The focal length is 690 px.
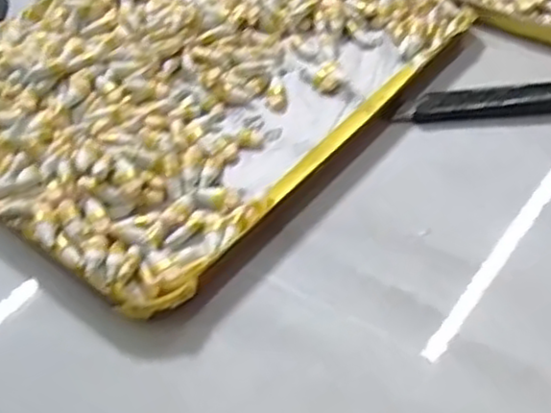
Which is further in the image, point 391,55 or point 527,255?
point 391,55

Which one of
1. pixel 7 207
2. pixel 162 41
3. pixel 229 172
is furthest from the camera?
pixel 162 41

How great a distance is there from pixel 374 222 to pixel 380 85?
8.6cm

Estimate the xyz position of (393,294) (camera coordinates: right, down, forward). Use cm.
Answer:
(4.5, 3.3, 26.2)

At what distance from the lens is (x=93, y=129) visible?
30.8 cm

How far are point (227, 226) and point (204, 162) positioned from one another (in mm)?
39

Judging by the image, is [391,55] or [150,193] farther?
[391,55]

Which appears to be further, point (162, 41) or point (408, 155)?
point (162, 41)

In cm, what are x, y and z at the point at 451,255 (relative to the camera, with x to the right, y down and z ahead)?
(7.0, 1.9, 27.5)

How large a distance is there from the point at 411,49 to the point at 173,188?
143mm

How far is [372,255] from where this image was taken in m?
0.27

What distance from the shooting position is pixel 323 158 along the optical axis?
12.20 inches

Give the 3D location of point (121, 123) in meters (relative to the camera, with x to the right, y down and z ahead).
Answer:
(-0.071, -0.038, 0.316)

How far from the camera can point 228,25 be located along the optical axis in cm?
35.6

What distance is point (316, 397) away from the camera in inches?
9.29

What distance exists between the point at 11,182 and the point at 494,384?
202 mm

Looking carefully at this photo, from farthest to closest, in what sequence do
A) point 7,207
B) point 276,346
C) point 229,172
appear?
point 229,172 → point 7,207 → point 276,346

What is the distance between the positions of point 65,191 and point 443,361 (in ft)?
0.53

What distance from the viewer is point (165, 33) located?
1.154ft

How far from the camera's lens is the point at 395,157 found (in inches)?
12.17

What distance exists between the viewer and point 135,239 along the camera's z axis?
27.0 centimetres

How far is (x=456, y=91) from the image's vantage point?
1.102 ft

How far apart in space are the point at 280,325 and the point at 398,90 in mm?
139
